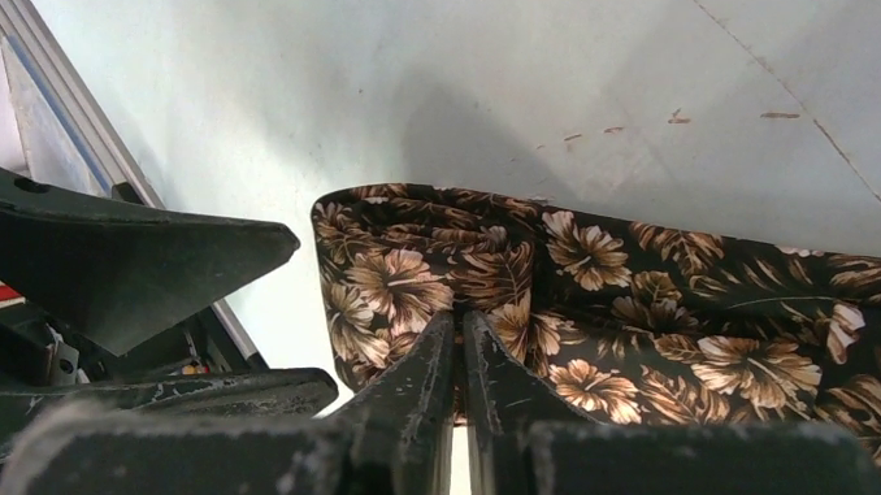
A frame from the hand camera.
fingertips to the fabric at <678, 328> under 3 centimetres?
nope

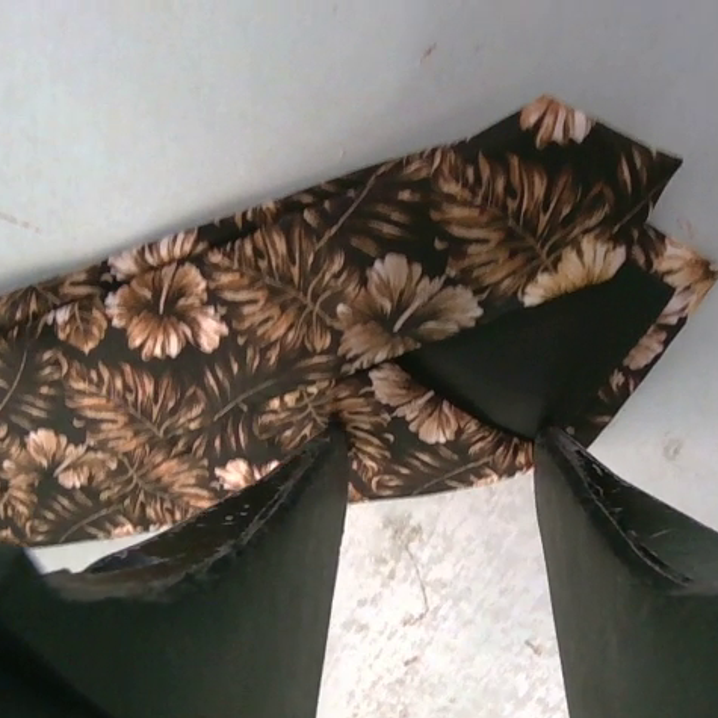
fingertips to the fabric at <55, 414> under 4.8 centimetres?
nope

